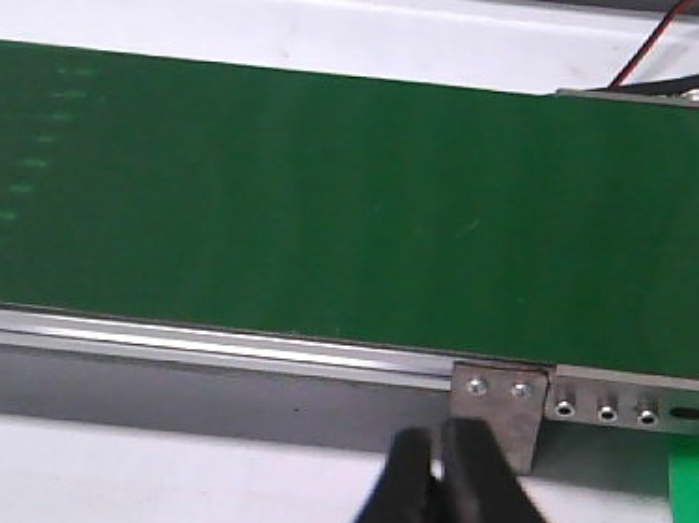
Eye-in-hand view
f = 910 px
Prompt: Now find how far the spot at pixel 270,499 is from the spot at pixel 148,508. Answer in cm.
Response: about 4.5 centimetres

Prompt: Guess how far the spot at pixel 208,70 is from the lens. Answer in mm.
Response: about 401 millimetres

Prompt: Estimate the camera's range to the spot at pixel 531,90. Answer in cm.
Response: about 47.9 centimetres

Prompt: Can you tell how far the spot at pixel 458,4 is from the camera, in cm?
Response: about 51.9 centimetres

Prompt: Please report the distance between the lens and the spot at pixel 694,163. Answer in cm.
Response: about 35.6 centimetres

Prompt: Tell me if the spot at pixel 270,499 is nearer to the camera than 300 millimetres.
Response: no

